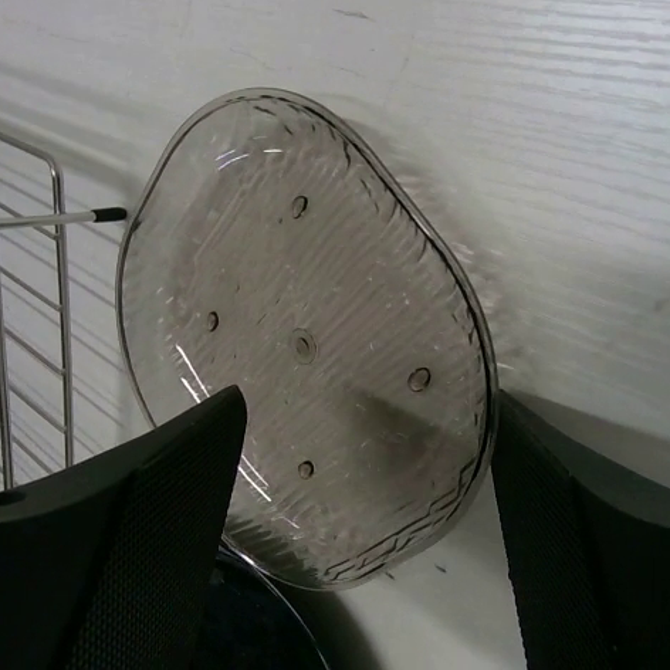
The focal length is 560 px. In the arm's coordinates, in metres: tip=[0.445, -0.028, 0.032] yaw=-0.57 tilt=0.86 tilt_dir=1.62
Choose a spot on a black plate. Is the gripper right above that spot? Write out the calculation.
Black plate: pixel (256, 621)
Going straight down, the gripper lands at: (406, 380)
Offset right in the picture: about -0.062 m
Offset up in the picture: about -0.106 m
Picture right, in the arm's axes = (cos(yaw), sin(yaw)) = (cos(-0.57), sin(-0.57)) = (0.842, -0.540)
Picture up, in the arm's axes = (-sin(yaw), cos(yaw)) = (0.540, 0.842)
Move = offset right * picture right + offset up * picture up = -0.062 * (0.842, -0.540) + (-0.106) * (0.540, 0.842) = (-0.109, -0.056) m
New position = tip + move = (0.445, -0.028) + (-0.109, -0.056) = (0.336, -0.084) m
Distance to move = sqrt((-0.109)^2 + (-0.056)^2) = 0.123 m
Lined up (within 0.02 m)? 0.123 >= 0.02, so no
